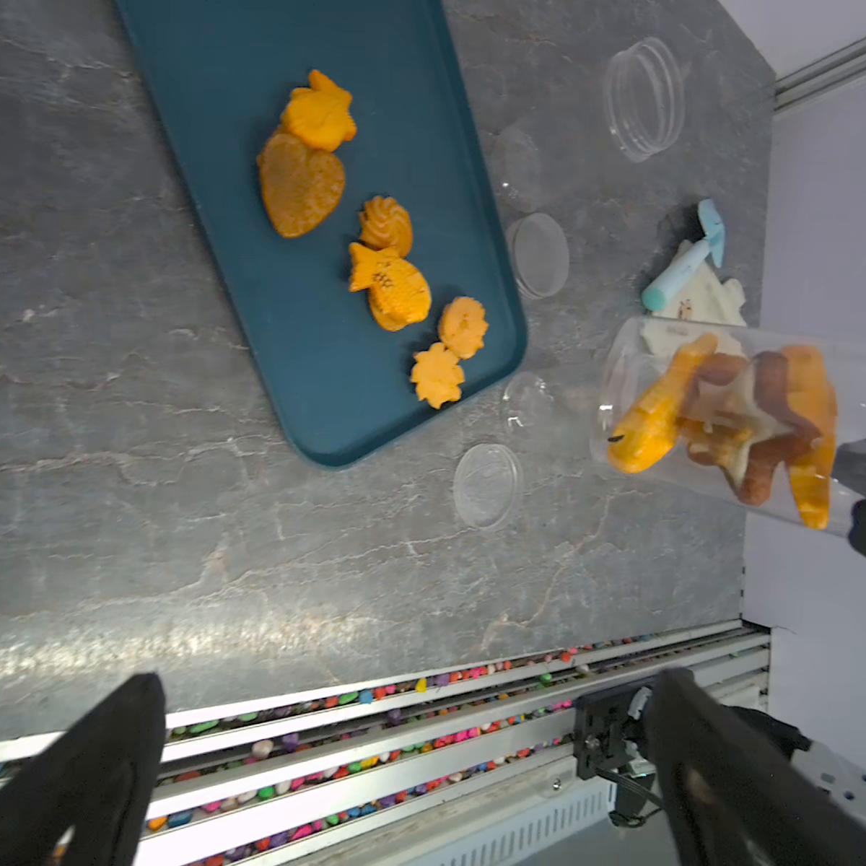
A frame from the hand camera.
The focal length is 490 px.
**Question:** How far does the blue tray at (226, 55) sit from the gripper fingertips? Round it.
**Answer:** 32 centimeters

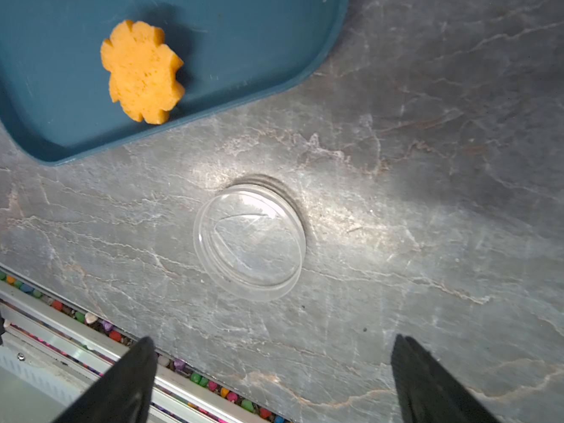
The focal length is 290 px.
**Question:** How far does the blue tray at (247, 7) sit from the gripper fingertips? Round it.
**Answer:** 13 centimeters

